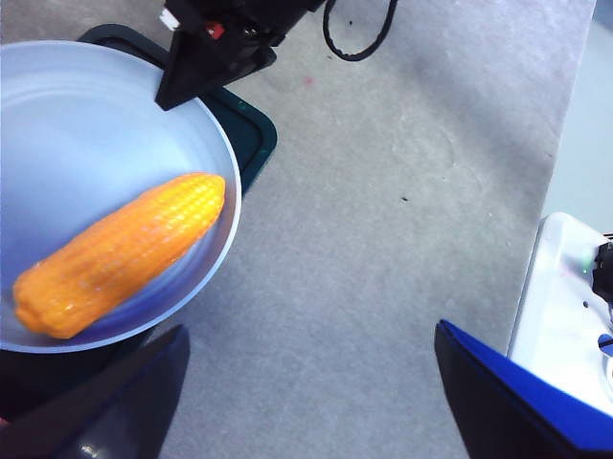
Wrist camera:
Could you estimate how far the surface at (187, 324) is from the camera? 0.291 meters
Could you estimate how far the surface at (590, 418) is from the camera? 0.073 meters
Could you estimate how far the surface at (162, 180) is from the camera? 0.308 meters
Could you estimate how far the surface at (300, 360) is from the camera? 0.304 meters
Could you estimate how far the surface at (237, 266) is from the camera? 0.314 meters
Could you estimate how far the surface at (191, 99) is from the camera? 0.301 meters
